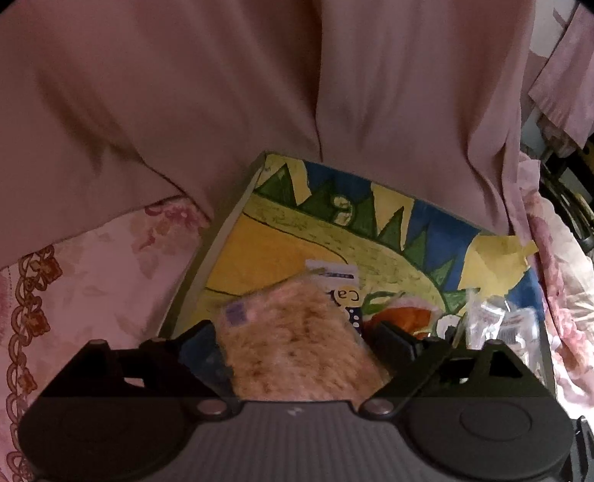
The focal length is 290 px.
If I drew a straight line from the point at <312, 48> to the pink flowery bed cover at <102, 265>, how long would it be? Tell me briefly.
Around 11.4 in, point to point.
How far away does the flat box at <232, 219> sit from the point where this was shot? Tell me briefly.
Maybe 9.9 in.
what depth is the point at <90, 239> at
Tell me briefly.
Around 7.9 in.
